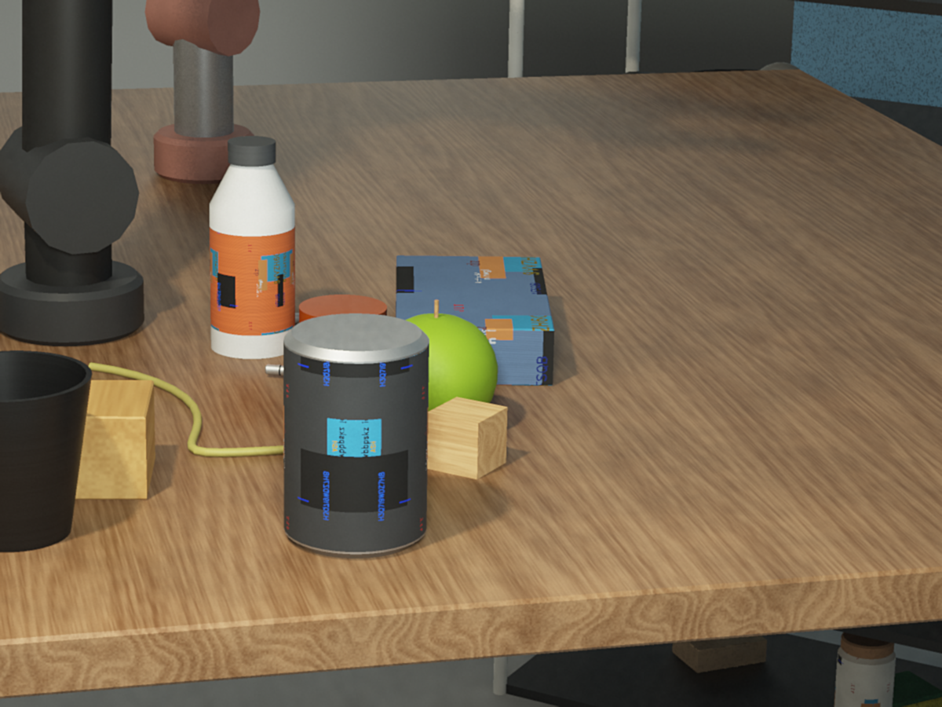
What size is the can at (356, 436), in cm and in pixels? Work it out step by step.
Real size ≈ 12.6 cm
Edges: (356, 313), (356, 558)
Size in the image = 558 - 313 = 245 px
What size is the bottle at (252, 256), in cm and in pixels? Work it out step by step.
Real size ≈ 13.9 cm
Edges: (252, 136), (252, 358)
Size in the image = 358 - 136 = 222 px
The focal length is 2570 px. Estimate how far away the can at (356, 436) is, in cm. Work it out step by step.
Depth = focal length × real size / size in the image = 2570 × 12.6 / 245 = 132.2 cm
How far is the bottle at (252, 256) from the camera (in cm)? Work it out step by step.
Depth = focal length × real size / size in the image = 2570 × 13.9 / 222 = 160.9 cm
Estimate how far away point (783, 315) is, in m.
1.735
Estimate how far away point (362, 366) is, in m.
1.269
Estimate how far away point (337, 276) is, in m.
1.807
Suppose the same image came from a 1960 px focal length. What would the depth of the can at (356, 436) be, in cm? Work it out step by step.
Depth = focal length × real size / size in the image = 1960 × 12.6 / 245 = 100.8 cm
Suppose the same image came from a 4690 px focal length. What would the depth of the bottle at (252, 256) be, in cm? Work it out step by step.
Depth = focal length × real size / size in the image = 4690 × 13.9 / 222 = 293.7 cm
